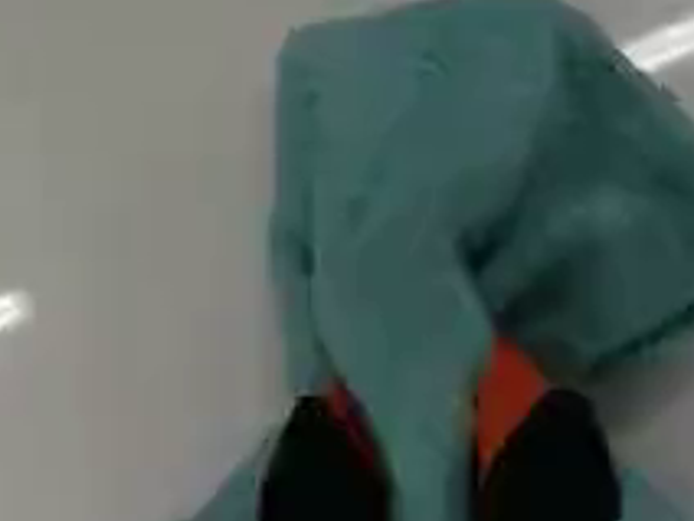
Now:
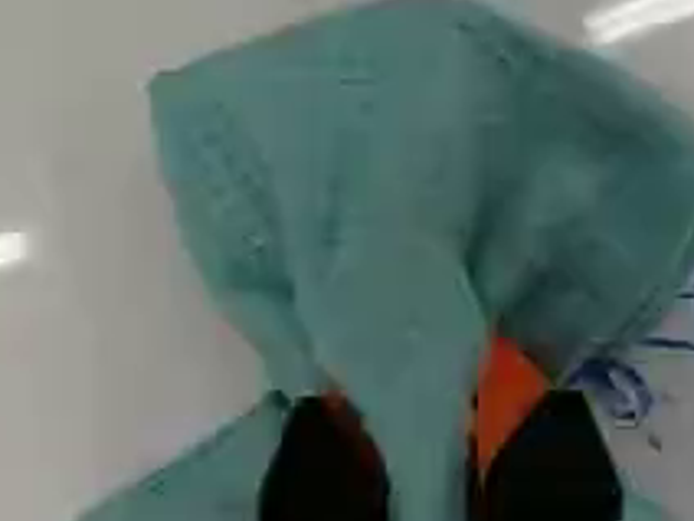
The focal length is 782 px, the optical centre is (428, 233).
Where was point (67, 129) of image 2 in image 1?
[17, 469]
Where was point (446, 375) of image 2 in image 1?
moved
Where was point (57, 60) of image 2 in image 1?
[6, 386]
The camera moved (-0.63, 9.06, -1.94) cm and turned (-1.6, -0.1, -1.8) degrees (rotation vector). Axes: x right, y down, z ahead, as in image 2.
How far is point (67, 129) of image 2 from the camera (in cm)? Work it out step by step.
Match in image 1: (17, 469)
Lens distortion: small
Without the rotation = (17, 469) rotated by (1.6, 0.1, 1.8) degrees = (15, 432)
Disparity in y = 432 - 129 = 303 px
Pixels from centre = 432 - 233 = 199 px
Depth = (focal length * move down - pixels from centre * move ahead) / disparity = (782 * 9.06 - 199 * (-1.94)) / 303 = (7084.92 - (-386.06)) / 303 = 7470.98 / 303 = 24.7 cm
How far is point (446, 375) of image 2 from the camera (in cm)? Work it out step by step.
Match in image 1: it moved, so can't triangulate
Depth ≈ 12.5 cm
